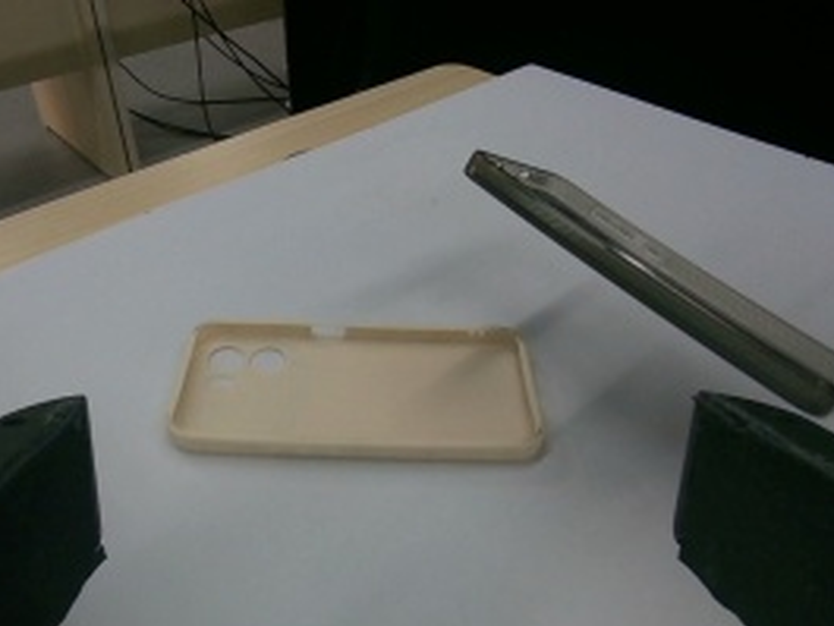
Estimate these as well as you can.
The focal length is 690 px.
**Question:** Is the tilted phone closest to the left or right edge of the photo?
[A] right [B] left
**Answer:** A

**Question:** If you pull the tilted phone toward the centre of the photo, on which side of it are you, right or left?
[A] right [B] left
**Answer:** B

